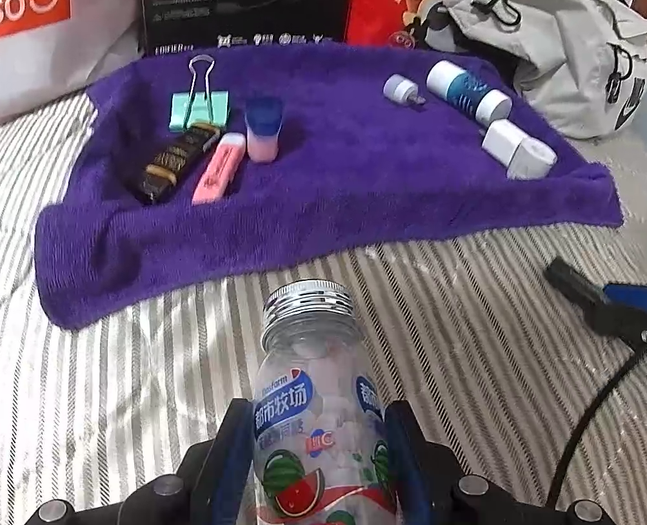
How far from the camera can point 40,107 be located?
11.78 inches

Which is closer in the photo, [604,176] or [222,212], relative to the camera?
[222,212]

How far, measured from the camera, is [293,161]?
0.814ft

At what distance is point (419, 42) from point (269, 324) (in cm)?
39.7

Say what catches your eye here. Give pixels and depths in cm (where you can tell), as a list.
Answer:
- clear candy bottle [323,442]
- green binder clip [199,107]: 25.9 cm
- dark bar [171,162]: 22.1 cm
- pink highlighter [218,175]: 21.2 cm
- purple towel [326,185]

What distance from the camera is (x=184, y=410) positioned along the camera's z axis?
0.14 m

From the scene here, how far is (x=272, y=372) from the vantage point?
0.339 feet

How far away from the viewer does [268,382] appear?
101 mm

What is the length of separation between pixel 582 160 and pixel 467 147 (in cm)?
9.5

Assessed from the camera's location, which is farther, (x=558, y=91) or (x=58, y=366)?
(x=558, y=91)

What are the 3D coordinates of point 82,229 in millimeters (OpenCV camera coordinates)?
(-102, -17, 147)

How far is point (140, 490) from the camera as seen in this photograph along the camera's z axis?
68mm

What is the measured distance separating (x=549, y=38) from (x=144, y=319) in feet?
1.38

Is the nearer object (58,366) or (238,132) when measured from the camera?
(58,366)

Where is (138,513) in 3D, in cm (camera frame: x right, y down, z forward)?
(-3.7, 4.8, 6.0)

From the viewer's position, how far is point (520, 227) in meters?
0.24

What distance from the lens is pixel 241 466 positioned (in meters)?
0.09

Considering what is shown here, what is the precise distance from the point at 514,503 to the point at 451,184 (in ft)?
0.54
